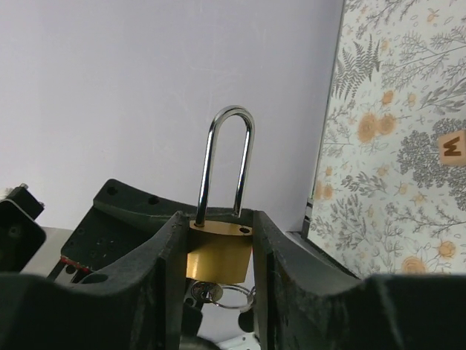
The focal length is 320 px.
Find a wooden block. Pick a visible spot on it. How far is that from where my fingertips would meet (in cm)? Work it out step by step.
Where the fingertips would meet: at (220, 219), depth ≈ 14.9 cm
Wooden block: at (463, 145), depth ≈ 31.2 cm
Ahead = object depth − fingertip depth = 31.2 − 14.9 = 16.3 cm
Right of the fingertips ≈ 23.7 cm
Down from the fingertips ≈ -5.1 cm
Straight-line distance = √(ahead² + right² + down²) = √(16.3² + 23.7² + (-5.1)²) = 29.2 cm
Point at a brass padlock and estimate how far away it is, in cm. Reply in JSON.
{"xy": [220, 239], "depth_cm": 14.8}
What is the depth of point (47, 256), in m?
0.217
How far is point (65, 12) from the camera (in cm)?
56.0
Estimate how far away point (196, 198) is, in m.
0.685
